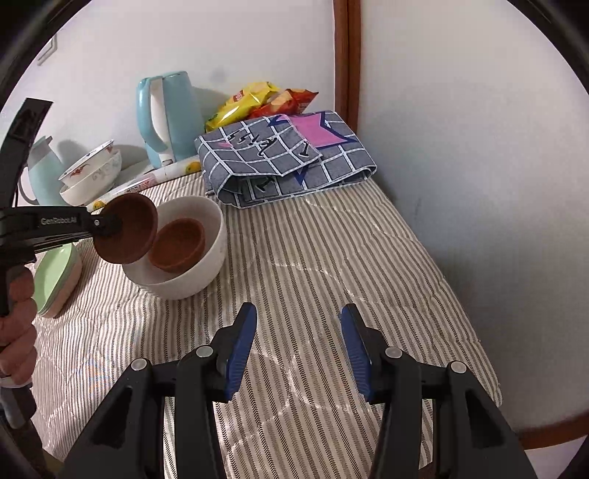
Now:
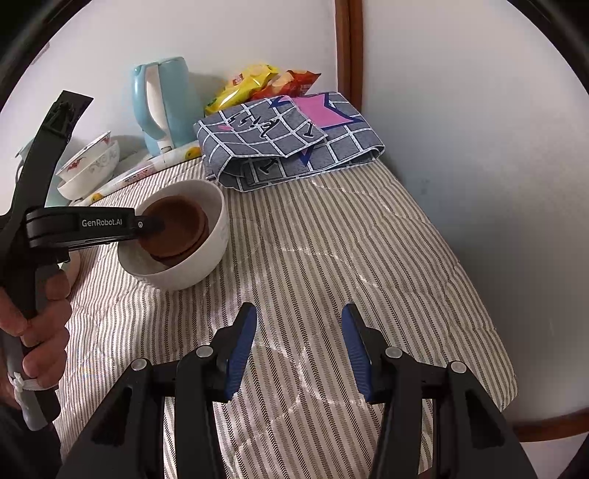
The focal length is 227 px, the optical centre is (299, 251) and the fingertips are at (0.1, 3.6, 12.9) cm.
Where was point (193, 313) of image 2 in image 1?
[191, 321]
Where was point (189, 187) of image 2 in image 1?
[190, 202]
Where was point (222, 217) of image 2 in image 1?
[221, 231]
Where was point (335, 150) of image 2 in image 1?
[329, 170]
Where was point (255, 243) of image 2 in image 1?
[251, 258]
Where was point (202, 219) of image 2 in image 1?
[201, 232]
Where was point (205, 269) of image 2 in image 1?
[204, 281]
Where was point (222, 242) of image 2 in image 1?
[221, 255]
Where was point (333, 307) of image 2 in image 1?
[321, 319]
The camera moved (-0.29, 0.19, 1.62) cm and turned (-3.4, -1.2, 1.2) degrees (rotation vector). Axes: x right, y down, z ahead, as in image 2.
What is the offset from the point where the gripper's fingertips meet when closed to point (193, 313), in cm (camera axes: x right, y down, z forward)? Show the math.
Same point in image 1: (191, 321)
Lens distortion: too large to triangulate
Estimated depth ~ 19.2 cm
Right of the camera ~ -10.0 cm
Down from the camera ~ 5.8 cm
From the fingertips = (right, down, depth) - fingertips = (-10.0, 5.8, 19.2) - (0.1, 3.6, 12.9) = (-10.1, 2.2, 6.3) cm
Would the fingertips close on that exact spot? no
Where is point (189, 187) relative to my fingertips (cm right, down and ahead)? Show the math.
Same point in image 1: (190, 202)
Lens distortion: too large to triangulate
Estimated depth ~ 21.9 cm
Right of the camera ~ -11.9 cm
Down from the camera ~ -6.9 cm
From the fingertips = (right, down, depth) - fingertips = (-11.9, -6.9, 21.9) - (0.1, 3.6, 12.9) = (-12.0, -10.5, 9.0) cm
Would the fingertips close on that exact spot? no
